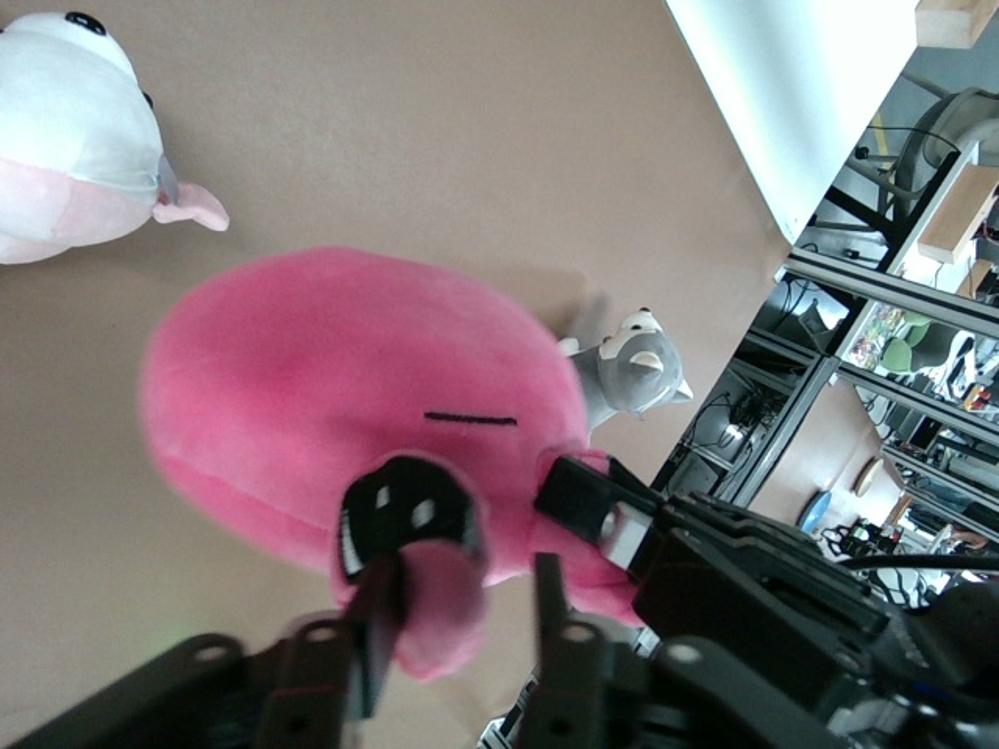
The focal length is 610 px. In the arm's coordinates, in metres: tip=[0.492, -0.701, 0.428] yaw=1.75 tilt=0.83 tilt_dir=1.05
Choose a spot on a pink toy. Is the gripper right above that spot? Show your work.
Pink toy: at (317, 375)
Spot straight below the gripper: (340, 474)
Gap right in the image ≈ 0.009 m (as if seen from straight overhead; perspective puts the point's pixel left of the landing spot)
Gap up in the image ≈ 0.025 m
Image right, in the arm's axes = (cos(yaw), sin(yaw)) = (cos(1.75), sin(1.75)) = (-0.178, 0.984)
Image up, in the arm's axes = (-sin(yaw), cos(yaw)) = (-0.984, -0.178)
Move = gap right × image right + gap up × image up = 0.009 × (-0.178, 0.984) + 0.025 × (-0.984, -0.178) = (-0.026, 0.004) m
Goal = tip + move = (0.492, -0.701) + (-0.026, 0.004) = (0.466, -0.697) m
Length of the move = √((-0.026)² + 0.004²) = 0.026 m
Lined up (within 0.02 m)? 0.026 ≥ 0.02, so no
